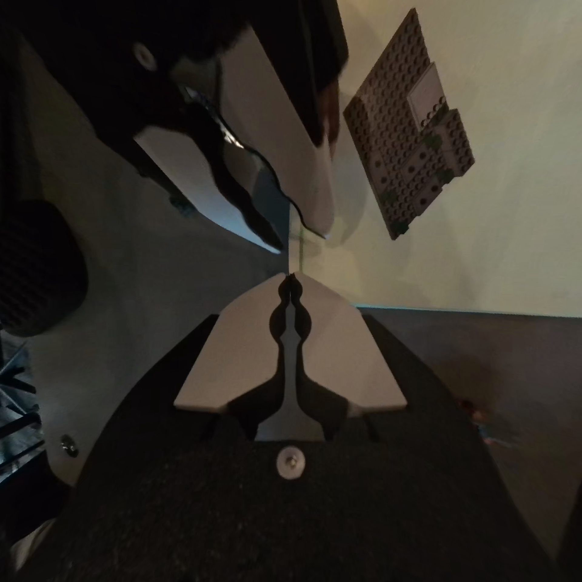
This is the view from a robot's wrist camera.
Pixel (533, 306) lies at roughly 13.2 centimeters from the camera.
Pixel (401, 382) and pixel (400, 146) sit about 13.3 centimeters from each other.
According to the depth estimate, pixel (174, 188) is 12.8 centimeters from the camera.
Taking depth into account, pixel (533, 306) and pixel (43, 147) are 43.2 centimeters apart.
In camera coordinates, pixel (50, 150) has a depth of 24.7 centimeters.
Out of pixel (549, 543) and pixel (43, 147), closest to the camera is pixel (549, 543).
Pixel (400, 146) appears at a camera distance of 14.0 centimeters.
